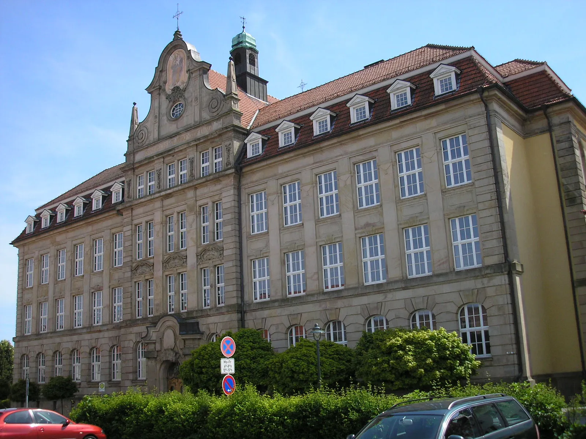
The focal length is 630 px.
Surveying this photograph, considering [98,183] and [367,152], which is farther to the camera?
[98,183]

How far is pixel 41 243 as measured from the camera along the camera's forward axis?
49.9 metres

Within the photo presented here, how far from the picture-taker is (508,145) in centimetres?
2716

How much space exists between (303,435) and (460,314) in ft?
37.1

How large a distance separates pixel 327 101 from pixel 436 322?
13315mm

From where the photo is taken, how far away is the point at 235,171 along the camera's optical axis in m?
34.3

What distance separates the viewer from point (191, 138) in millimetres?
37062

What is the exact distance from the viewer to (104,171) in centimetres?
5338

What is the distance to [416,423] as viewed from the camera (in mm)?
10828

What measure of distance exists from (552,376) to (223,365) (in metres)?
14.8

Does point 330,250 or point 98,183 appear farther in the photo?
point 98,183

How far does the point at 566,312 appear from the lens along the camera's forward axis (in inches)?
1039

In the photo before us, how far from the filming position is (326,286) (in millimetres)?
30062

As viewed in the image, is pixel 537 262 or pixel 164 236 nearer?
pixel 537 262

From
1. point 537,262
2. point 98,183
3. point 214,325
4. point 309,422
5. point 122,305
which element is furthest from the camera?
point 98,183

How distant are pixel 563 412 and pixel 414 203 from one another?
14571mm

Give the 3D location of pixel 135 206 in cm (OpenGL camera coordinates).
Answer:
(-995, 82, -3984)

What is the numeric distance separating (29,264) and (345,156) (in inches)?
1262

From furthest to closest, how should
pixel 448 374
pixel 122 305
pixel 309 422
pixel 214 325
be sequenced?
1. pixel 122 305
2. pixel 214 325
3. pixel 448 374
4. pixel 309 422

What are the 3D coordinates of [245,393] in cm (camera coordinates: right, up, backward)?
(-141, -517, -1877)

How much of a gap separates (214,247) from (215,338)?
16.1 ft

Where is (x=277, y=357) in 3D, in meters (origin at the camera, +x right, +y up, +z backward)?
(-0.68, -5.87, -26.86)

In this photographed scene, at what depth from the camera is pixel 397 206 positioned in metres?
28.1
